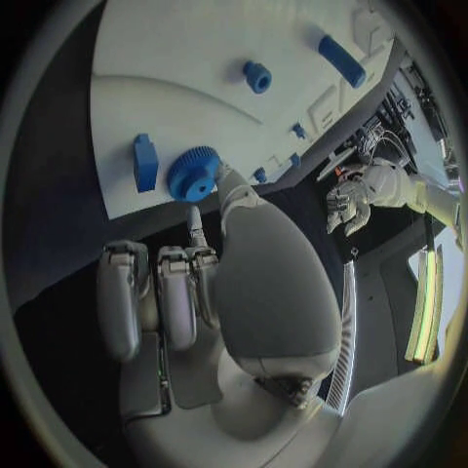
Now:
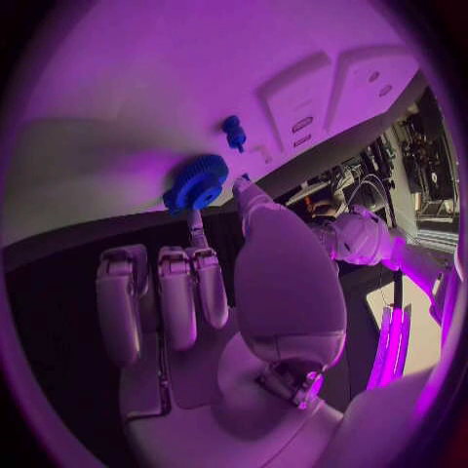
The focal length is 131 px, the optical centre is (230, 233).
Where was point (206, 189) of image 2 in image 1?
moved
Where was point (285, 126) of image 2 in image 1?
[319, 120]
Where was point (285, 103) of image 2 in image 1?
[319, 112]
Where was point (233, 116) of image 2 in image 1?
[297, 123]
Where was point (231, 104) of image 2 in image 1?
[298, 118]
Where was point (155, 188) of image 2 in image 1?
[254, 167]
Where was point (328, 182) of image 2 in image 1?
[354, 148]
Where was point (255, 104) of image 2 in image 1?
[306, 115]
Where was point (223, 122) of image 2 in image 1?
[293, 126]
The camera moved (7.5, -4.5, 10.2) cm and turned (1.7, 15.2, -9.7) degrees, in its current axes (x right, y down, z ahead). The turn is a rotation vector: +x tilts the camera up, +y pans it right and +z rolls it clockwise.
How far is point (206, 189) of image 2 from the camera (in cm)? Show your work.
In image 1: it moved, so can't triangulate
Depth by eye ≈ 11.8 cm
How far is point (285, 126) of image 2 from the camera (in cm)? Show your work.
In image 1: (319, 120)
Lens distortion: too large to triangulate
Depth by eye ≈ 9.9 cm
